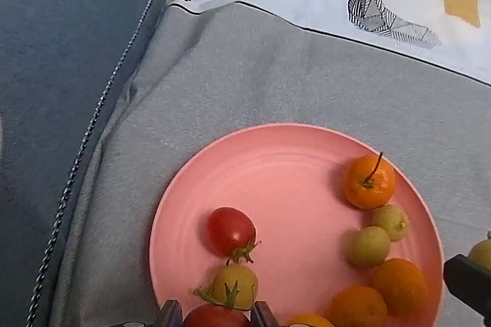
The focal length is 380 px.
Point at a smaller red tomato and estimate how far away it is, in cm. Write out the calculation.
Pixel: (231, 229)
Endpoints: (232, 207), (232, 260)
Size in the image = 260 - 207 = 53 px
Actual size ≈ 3.3 cm
Depth = focal length × actual size / size in the image = 380 × 3.3 / 53 = 23.7 cm
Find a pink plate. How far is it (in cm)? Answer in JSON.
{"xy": [279, 162], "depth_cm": 27.8}
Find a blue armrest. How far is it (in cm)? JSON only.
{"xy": [25, 6], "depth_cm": 18.0}
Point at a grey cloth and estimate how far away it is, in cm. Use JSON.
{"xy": [279, 81], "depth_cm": 32.8}
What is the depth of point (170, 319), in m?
0.122
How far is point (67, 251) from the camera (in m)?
0.228
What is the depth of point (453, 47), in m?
0.376
